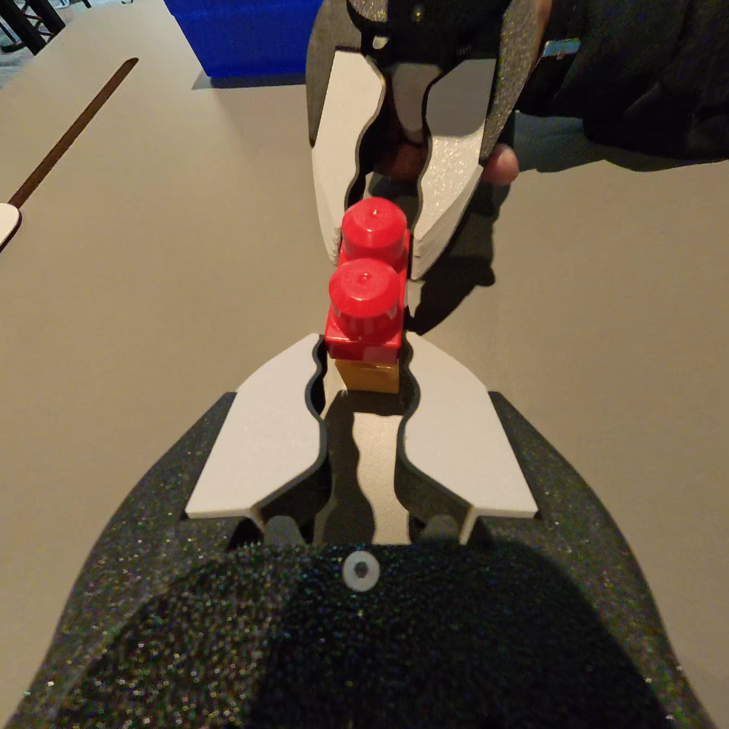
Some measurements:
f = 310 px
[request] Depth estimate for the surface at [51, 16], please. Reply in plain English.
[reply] About 151.8 centimetres.
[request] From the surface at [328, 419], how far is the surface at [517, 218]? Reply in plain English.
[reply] Looks like 19.2 centimetres.
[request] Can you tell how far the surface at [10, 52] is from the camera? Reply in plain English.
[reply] 244.9 centimetres from the camera.
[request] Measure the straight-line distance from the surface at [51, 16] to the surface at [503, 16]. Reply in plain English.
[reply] Somewhere around 265.3 centimetres.
